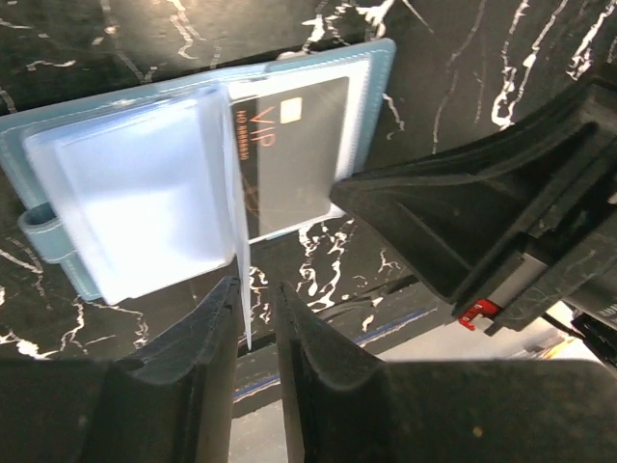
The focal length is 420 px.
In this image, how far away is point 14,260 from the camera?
168 millimetres

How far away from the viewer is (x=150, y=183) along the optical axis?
0.161 m

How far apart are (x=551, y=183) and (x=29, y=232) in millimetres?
186

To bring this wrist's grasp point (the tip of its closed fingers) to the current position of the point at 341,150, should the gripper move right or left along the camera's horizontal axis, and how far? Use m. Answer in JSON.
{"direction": "right", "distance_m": 0.035}

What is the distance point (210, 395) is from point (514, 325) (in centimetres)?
13.9

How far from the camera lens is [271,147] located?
0.182m

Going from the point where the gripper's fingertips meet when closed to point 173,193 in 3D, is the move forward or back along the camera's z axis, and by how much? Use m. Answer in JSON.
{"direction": "forward", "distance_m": 0.022}

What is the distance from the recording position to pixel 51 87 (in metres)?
0.130

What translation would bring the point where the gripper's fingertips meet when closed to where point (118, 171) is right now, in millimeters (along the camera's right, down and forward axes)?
(-52, -42, 2)

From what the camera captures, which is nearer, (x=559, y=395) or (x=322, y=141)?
(x=559, y=395)

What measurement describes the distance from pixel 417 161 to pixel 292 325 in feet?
0.421

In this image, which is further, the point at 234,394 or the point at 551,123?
the point at 234,394

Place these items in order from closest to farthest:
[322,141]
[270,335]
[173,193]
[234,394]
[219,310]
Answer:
1. [219,310]
2. [173,193]
3. [322,141]
4. [270,335]
5. [234,394]

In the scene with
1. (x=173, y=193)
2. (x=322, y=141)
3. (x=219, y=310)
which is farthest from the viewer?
(x=322, y=141)

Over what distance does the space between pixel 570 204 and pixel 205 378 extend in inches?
5.29

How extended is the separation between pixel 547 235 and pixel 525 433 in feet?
0.486

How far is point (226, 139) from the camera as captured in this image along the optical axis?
0.548 ft

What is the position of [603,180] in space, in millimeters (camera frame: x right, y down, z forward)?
(95, -16, 145)

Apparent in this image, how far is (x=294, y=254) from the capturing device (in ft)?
0.866

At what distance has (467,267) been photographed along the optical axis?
0.621 feet

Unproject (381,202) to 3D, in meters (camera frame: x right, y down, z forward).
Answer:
(0.035, -0.014, 0.209)

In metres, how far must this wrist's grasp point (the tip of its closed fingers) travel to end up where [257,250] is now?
0.096

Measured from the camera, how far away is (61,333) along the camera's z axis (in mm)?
214

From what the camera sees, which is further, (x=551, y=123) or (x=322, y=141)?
(x=322, y=141)

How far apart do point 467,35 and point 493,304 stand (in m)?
0.125

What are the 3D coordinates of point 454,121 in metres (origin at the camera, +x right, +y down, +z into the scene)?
(0.082, -0.062, 0.246)

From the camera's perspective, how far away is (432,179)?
0.597ft
